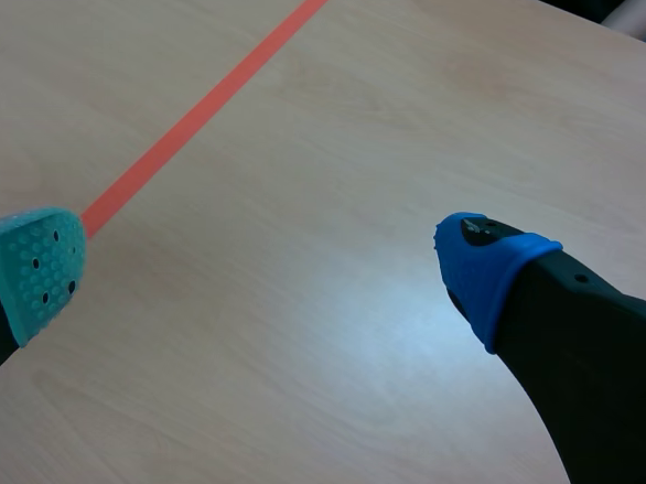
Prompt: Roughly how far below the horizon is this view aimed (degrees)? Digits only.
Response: 62

